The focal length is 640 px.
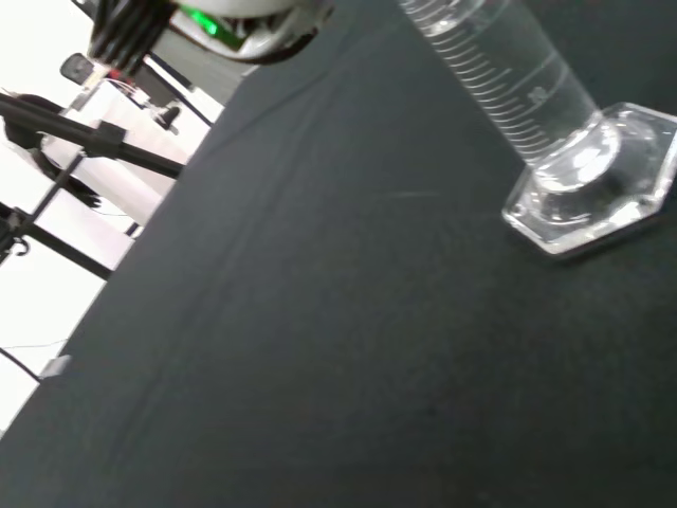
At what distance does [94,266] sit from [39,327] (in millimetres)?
1163

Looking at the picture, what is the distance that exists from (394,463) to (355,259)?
0.12m

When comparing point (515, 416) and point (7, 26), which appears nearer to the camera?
point (515, 416)

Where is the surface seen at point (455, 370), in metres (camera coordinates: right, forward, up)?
(0.037, 0.208, -0.037)

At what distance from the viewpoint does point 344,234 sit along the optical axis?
326 millimetres

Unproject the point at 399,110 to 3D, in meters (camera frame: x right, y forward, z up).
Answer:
(0.034, 0.379, 0.085)

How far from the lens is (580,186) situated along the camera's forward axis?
20.5 cm

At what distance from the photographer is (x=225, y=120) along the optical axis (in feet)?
2.31

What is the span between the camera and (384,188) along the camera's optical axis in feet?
1.07

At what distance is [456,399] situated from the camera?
20.0 centimetres

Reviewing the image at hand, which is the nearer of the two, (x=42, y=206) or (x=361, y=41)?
(x=361, y=41)

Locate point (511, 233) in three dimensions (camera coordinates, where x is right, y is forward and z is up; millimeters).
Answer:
(61, 233, 8)

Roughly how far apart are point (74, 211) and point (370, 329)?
2481 millimetres

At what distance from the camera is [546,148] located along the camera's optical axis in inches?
7.87

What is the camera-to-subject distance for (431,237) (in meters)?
0.27

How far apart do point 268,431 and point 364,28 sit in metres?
0.39

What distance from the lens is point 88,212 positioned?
2.56 metres

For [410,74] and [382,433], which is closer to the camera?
[382,433]

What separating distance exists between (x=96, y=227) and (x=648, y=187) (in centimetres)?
258.0

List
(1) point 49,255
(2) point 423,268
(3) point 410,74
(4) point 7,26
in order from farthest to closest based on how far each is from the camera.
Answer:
(4) point 7,26, (1) point 49,255, (3) point 410,74, (2) point 423,268

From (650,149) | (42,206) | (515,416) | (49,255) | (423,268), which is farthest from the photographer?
(49,255)

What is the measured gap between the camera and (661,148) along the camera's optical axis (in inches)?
7.84

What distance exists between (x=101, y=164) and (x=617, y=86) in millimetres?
2783
